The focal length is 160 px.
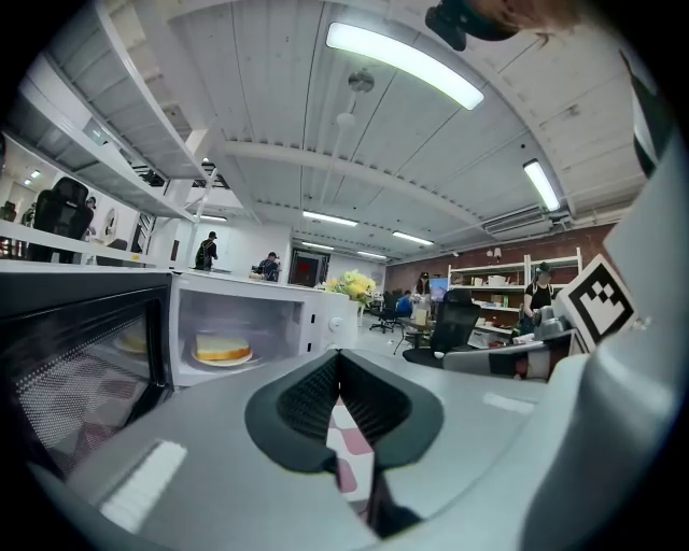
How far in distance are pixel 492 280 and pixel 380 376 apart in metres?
4.14

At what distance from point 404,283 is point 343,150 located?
12.364 ft

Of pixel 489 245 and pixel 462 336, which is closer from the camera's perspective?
pixel 462 336

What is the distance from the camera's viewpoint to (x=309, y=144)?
1935 millimetres

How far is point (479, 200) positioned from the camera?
7.632 feet

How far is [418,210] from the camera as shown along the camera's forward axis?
3180 millimetres

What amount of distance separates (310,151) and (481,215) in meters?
3.57

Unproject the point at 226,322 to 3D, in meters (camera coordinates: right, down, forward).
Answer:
(-0.400, 0.182, 0.484)

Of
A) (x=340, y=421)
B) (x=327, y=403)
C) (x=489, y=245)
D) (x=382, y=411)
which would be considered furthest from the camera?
(x=489, y=245)

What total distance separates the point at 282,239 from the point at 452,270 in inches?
176.33

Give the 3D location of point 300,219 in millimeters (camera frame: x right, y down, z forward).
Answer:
(-1071, -1362, 4119)

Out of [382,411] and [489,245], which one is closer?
[382,411]

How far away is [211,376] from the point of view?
0.25 meters

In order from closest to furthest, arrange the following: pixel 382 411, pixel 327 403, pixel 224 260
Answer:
1. pixel 382 411
2. pixel 327 403
3. pixel 224 260

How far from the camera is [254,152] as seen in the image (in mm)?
1859

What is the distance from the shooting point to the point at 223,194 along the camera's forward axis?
11.106ft

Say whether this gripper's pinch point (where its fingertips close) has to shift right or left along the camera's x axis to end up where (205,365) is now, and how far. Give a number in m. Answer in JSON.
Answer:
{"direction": "left", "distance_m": 0.306}

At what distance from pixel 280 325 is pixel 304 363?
45.7 cm

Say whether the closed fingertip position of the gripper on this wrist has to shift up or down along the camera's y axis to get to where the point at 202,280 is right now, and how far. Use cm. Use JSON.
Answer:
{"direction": "up", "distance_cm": 3.4}

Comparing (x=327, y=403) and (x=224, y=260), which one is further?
(x=224, y=260)

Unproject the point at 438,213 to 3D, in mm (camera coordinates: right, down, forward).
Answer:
(2101, -1229, 3099)

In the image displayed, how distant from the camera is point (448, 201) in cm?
259.8

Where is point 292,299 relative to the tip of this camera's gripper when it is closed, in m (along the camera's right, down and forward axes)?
(-0.126, 0.017, 0.268)

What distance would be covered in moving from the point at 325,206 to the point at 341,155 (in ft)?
5.42

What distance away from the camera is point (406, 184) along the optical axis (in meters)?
2.39

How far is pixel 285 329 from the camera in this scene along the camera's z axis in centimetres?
45.4

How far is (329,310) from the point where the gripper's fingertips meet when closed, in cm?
31.1
